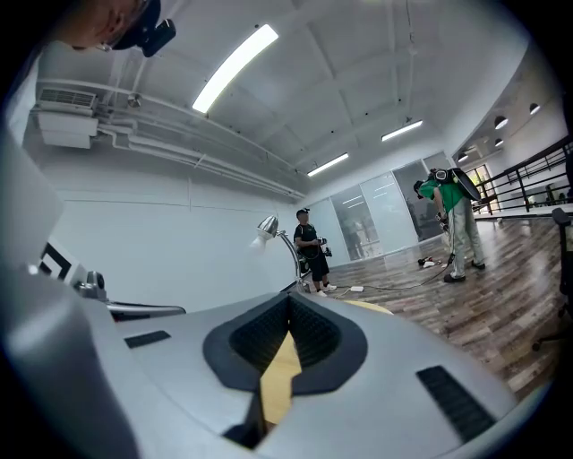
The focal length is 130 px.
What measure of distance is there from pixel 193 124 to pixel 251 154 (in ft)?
4.891

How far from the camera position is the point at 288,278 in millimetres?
3669

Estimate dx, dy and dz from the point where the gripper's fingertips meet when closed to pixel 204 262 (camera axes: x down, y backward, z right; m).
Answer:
(0.583, -1.977, -1.422)

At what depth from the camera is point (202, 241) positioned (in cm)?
218.3

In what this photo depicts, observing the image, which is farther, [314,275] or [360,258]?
[360,258]

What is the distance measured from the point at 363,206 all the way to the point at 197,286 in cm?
488.2

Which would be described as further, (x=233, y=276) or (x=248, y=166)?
(x=248, y=166)

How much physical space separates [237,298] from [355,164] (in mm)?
5208

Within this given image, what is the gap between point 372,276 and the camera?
97.91 inches

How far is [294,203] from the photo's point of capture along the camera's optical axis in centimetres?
550.7

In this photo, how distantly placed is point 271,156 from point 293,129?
41.80 inches

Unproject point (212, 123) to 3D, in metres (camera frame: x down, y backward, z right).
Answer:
(-1.561, -1.614, -1.137)

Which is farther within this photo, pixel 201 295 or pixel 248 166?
pixel 248 166

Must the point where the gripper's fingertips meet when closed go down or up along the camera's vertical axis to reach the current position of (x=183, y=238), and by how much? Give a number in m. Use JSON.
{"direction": "down", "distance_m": 0.170}

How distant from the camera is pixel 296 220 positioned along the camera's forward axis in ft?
16.879

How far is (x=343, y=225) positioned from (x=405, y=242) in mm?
2094

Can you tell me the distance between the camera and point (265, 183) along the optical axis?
137.11 inches

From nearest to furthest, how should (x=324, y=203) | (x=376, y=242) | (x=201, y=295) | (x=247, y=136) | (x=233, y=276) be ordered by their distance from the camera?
(x=201, y=295) < (x=233, y=276) < (x=247, y=136) < (x=376, y=242) < (x=324, y=203)

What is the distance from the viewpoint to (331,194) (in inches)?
186.38

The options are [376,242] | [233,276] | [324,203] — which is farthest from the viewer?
[324,203]

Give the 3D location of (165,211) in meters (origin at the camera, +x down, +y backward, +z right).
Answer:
(-0.238, -1.781, -2.019)

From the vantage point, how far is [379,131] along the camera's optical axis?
333.0 cm

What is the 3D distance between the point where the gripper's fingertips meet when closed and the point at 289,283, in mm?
3856

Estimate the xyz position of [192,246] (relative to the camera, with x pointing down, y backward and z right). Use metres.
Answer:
(0.365, -2.008, -1.599)

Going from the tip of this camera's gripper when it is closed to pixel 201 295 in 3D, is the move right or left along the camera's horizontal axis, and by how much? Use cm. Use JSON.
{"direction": "left", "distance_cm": 137.7}

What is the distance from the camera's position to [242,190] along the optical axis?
11.143 ft

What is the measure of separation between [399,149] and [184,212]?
19.876 ft
